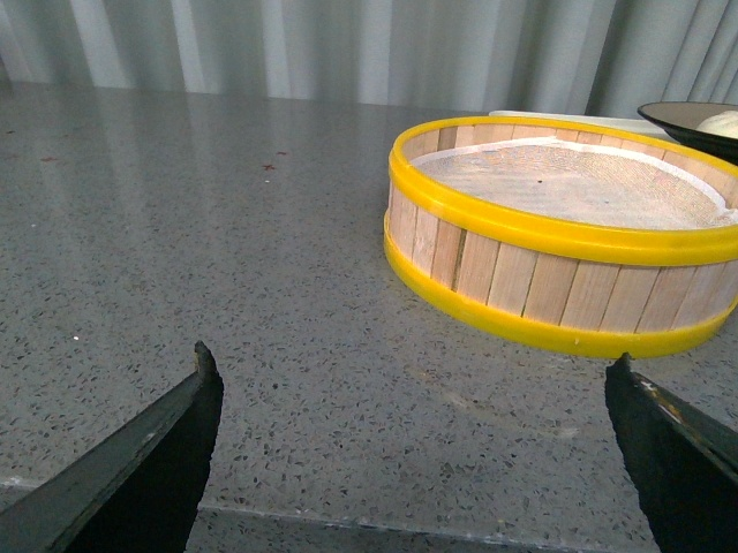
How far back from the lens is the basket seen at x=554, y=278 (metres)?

Approximately 0.211 m.

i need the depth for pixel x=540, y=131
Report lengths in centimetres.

Approximately 37.9 cm.

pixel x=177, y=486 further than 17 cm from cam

No.

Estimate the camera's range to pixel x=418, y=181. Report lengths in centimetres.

Approximately 24.1 cm.

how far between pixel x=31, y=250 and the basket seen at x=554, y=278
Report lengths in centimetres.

Approximately 31.1 cm.

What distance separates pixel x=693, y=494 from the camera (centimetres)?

Approximately 7.6 cm.

